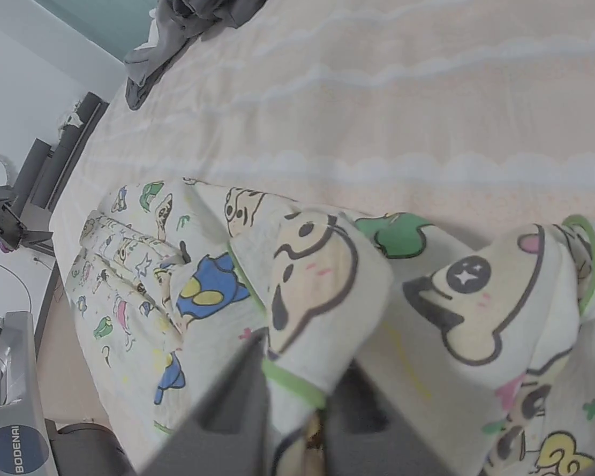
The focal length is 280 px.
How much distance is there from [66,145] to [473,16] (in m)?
2.941

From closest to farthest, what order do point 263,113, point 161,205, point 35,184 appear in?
point 263,113 → point 161,205 → point 35,184

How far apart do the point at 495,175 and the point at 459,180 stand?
17mm

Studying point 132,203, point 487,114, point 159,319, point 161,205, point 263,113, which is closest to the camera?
point 487,114

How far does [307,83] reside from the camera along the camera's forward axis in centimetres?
19.6

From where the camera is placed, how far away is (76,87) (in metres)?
1.878

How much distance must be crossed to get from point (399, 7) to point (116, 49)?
2.880m

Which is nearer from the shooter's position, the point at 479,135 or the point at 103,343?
the point at 479,135

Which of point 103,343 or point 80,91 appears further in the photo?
point 80,91

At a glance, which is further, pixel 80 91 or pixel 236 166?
pixel 80 91

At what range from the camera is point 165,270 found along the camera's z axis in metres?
0.198

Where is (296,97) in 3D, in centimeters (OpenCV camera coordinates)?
(0.0, -10.8, 19.7)

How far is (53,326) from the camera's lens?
86.12 inches

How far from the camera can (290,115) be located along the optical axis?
195 millimetres

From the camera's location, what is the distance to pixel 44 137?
6.178ft

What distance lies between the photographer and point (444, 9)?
0.145m

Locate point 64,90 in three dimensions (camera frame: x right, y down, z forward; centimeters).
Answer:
(-218.1, -127.4, 182.1)

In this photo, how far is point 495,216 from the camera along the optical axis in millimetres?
109

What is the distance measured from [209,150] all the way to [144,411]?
234 mm

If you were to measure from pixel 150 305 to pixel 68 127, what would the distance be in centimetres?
281.9

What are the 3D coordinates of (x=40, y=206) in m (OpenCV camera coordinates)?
(-2.353, -0.182, 1.944)

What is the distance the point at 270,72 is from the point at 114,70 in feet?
9.449

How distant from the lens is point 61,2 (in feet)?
4.280
